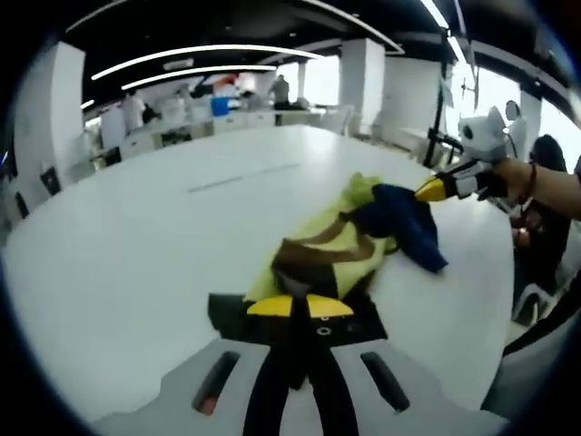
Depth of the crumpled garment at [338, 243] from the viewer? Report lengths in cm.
The camera is 21.7 centimetres from the crumpled garment at [338, 243].
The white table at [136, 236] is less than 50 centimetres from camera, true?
Yes
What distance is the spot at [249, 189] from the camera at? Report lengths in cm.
It's 37.5 centimetres away.
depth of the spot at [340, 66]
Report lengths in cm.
It's roughly 350.8 centimetres from the lens.
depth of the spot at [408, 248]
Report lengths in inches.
Looks like 8.8 inches.
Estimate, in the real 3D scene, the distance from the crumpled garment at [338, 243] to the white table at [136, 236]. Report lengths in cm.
About 31.4 centimetres apart.
